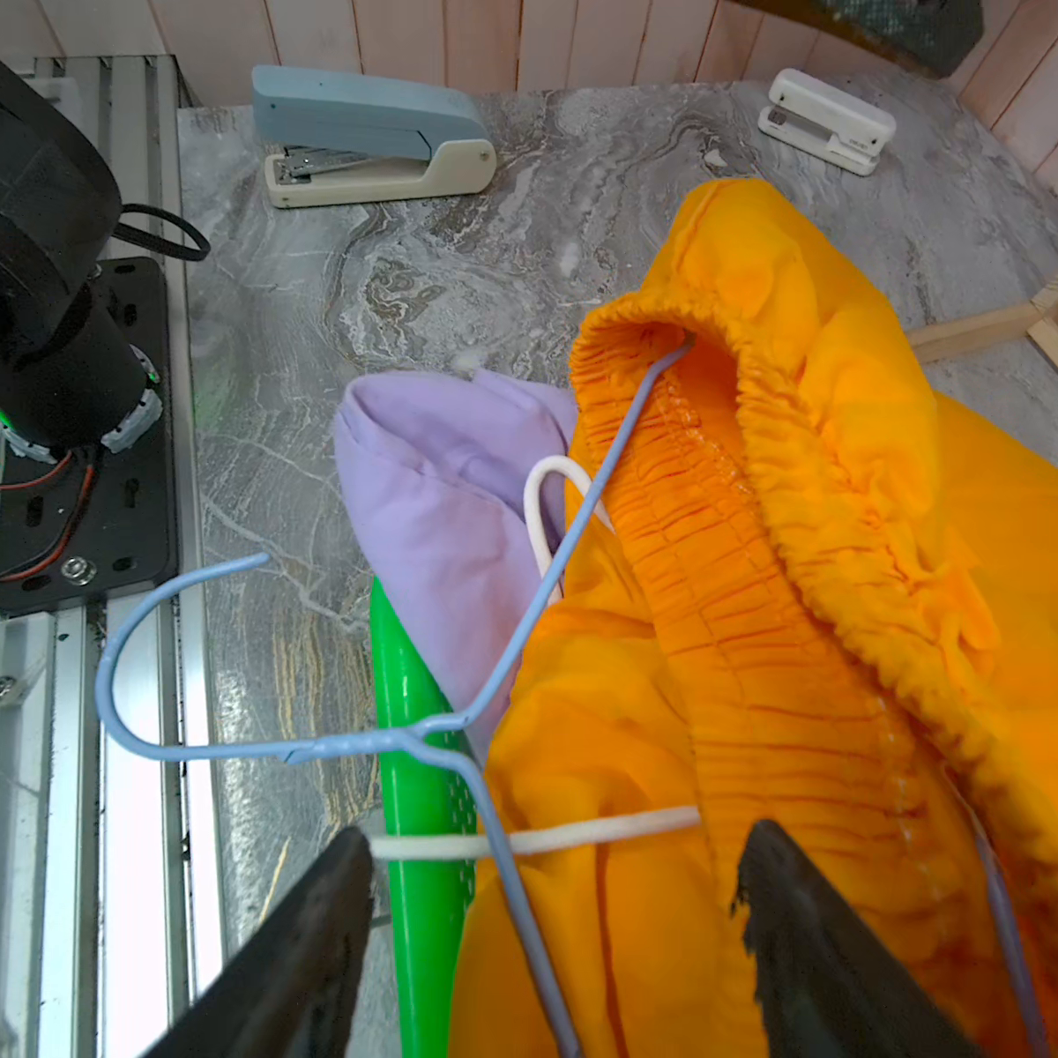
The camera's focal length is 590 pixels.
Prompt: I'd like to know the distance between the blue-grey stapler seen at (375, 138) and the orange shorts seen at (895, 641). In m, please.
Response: roughly 0.400 metres

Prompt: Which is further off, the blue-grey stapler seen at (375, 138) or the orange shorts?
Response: the blue-grey stapler

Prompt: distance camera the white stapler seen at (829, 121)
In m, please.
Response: roughly 0.487 metres

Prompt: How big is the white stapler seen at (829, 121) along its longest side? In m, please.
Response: roughly 0.104 metres

